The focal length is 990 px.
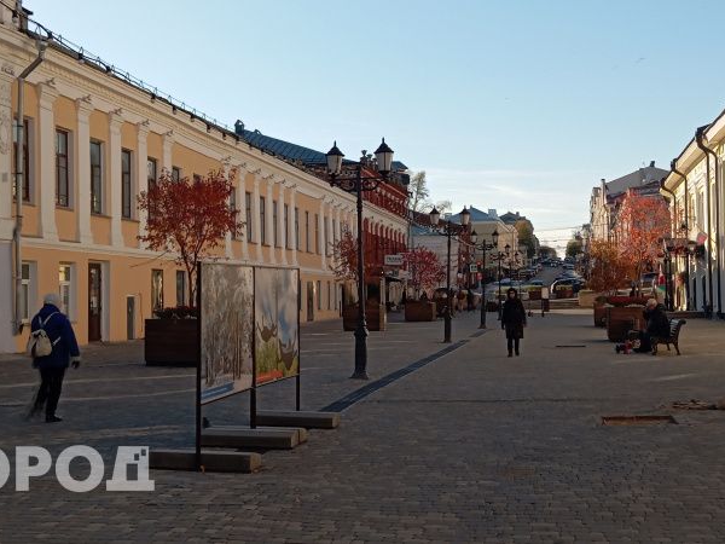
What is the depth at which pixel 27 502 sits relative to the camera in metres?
7.62

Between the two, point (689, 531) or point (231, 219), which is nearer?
point (689, 531)

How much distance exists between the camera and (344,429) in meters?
11.9

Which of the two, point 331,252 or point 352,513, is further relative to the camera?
point 331,252

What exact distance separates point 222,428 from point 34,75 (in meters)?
20.4

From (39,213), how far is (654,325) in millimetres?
17286

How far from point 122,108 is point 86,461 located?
25845mm

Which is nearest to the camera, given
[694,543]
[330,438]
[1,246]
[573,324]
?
[694,543]

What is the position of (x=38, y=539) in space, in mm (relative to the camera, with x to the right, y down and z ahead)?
(-2162, 1786, 6478)

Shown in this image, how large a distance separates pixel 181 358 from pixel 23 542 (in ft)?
51.2

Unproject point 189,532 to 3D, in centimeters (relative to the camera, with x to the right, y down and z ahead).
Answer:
(-118, 178, 669)

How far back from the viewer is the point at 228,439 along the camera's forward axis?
10.3 meters

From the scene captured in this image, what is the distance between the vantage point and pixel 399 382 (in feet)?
59.7

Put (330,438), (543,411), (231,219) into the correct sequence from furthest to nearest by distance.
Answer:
(231,219) > (543,411) > (330,438)

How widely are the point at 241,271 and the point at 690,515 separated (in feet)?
16.5

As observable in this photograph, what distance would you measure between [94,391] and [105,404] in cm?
218

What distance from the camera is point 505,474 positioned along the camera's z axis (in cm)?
885

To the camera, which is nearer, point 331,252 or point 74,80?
point 74,80

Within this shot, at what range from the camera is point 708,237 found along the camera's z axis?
50.5m

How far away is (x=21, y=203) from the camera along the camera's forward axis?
27.1 metres

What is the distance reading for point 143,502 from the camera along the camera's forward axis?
768 centimetres

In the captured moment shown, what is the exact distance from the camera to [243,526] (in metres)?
6.87

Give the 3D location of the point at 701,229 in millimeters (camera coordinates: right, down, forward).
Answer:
(18120, -2298, 54013)
